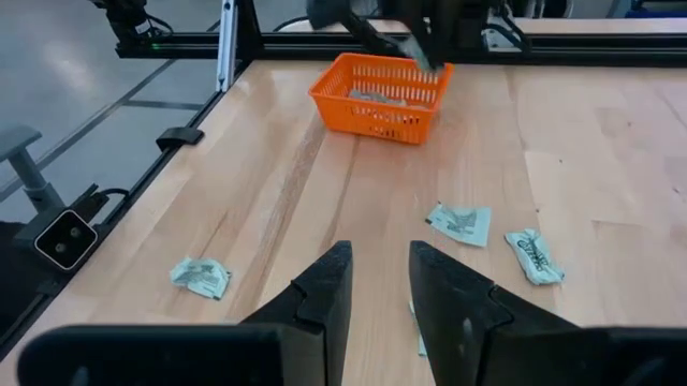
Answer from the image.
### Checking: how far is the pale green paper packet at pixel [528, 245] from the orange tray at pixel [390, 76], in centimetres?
Estimated: 27.9 cm.

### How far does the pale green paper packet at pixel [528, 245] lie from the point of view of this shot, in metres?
0.301 m.

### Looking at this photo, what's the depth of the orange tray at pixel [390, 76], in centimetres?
Estimated at 46.5 cm.

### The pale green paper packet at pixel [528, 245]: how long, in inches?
2.0 in.

